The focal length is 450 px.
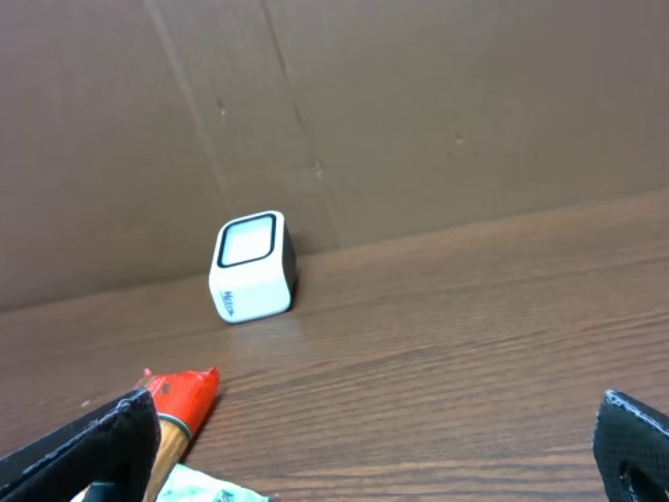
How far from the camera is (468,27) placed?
51.1 centimetres

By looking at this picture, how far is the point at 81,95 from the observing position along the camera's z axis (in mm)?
643

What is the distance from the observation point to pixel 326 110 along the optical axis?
1.922 feet

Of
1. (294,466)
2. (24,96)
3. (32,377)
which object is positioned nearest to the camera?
(294,466)

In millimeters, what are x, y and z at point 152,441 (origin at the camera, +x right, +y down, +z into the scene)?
(-38, 40, 98)

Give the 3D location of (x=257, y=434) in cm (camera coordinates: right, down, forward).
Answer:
(-6.1, 14.7, 36.9)

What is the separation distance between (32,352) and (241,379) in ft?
1.240

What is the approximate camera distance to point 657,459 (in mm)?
70

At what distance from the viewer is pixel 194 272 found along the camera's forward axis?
0.738 m

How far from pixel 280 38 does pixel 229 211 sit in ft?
0.824

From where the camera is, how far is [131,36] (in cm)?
59.3

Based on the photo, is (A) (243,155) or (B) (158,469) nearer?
(B) (158,469)

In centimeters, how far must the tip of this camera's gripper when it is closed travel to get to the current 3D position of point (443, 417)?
25.7

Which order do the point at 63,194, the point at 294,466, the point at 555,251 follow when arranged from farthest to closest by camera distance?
the point at 63,194 → the point at 555,251 → the point at 294,466

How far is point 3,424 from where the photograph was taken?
50.0cm

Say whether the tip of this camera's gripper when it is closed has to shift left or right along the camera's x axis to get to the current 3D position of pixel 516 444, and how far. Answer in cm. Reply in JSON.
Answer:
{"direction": "right", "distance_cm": 11.1}

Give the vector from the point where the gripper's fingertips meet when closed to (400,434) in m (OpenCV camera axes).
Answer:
(0.040, 0.098, 0.229)

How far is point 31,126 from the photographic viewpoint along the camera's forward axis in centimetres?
67.9

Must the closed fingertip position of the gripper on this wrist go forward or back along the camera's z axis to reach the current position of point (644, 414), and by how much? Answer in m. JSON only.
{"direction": "back", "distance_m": 0.020}

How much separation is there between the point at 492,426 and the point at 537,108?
40.0 cm

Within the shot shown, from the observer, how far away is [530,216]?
0.575 m

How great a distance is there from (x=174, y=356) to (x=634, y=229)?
535mm

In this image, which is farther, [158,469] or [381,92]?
[381,92]

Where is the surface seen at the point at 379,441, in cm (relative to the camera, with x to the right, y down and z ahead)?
(3.3, 13.7, 32.4)

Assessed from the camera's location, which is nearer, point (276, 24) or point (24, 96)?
point (276, 24)

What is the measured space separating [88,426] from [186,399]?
1.094 ft

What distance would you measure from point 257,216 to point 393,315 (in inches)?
9.22
